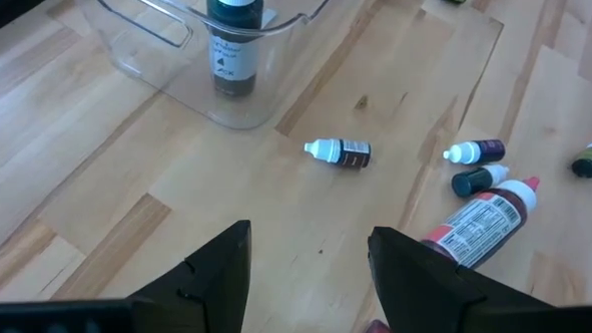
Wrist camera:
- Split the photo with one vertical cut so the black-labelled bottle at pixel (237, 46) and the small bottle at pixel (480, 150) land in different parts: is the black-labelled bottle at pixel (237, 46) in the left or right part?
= left
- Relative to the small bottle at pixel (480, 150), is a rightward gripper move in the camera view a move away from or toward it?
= toward
